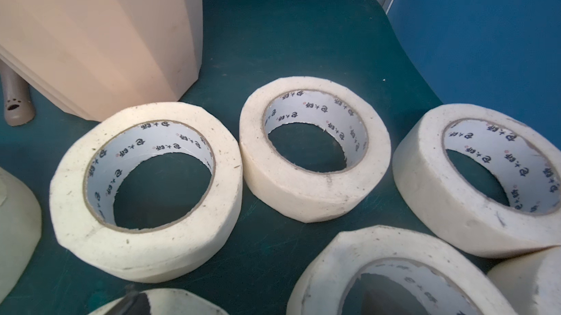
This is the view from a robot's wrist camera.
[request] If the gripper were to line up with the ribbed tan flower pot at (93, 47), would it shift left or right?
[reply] Left.
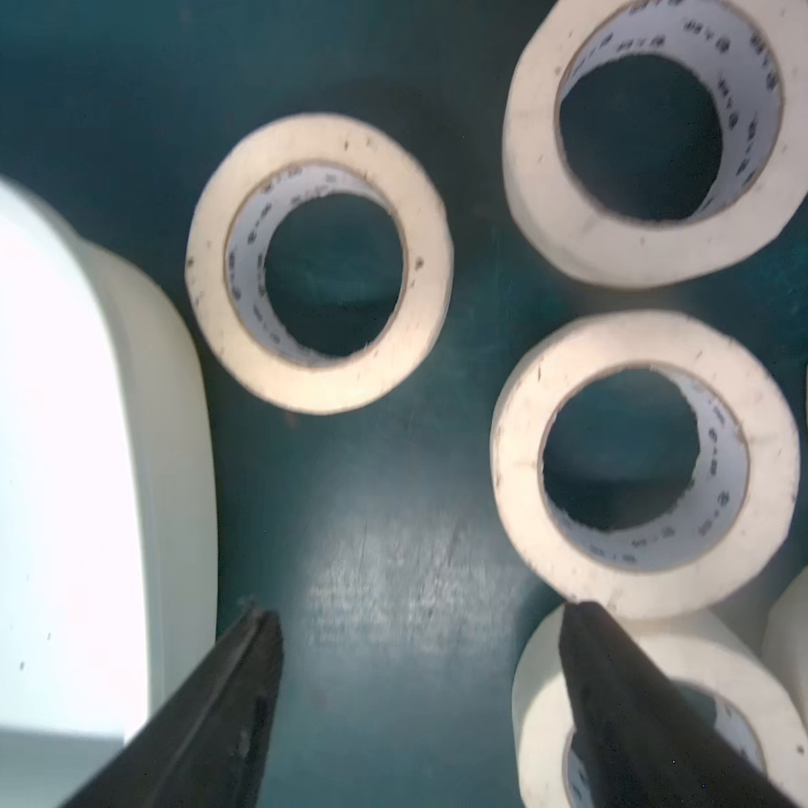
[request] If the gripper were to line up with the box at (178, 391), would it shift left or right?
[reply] Left.
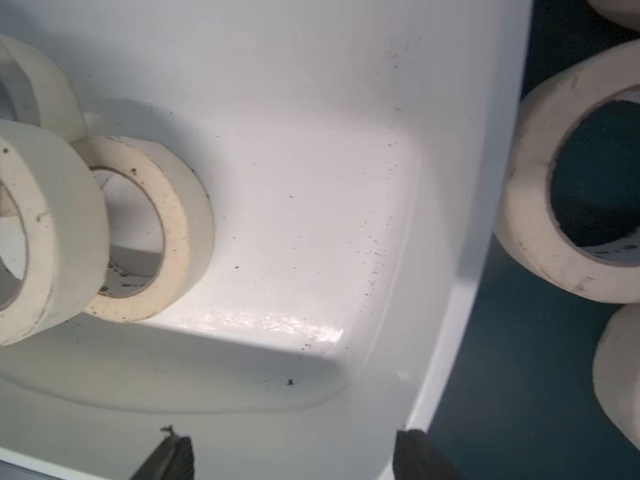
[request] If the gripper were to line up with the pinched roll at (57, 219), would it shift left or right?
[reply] Left.
